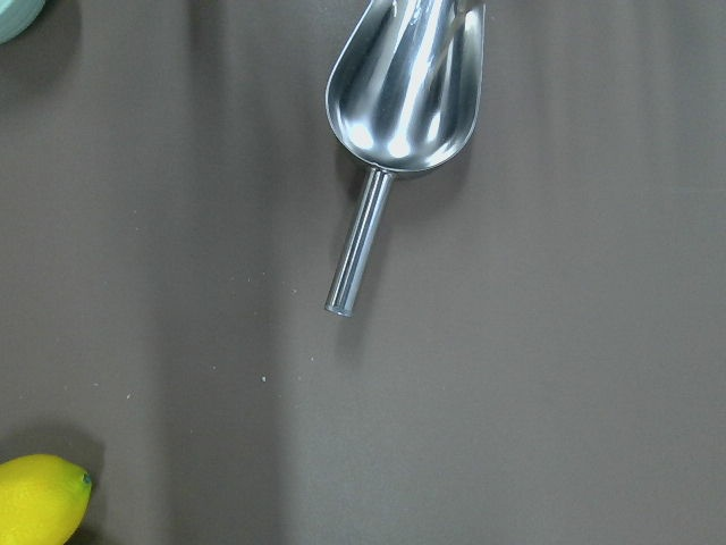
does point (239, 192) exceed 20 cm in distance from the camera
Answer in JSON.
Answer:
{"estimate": true}
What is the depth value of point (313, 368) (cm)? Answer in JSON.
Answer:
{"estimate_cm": 38.1}
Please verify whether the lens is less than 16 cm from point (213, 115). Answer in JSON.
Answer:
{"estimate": false}
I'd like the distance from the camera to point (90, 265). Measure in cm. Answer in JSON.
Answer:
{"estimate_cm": 37.8}
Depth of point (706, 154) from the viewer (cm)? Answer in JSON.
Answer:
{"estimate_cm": 38.3}
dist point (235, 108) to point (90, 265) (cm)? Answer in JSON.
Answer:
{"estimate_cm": 15.4}
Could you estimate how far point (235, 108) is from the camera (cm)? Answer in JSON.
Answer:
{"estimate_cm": 37.9}
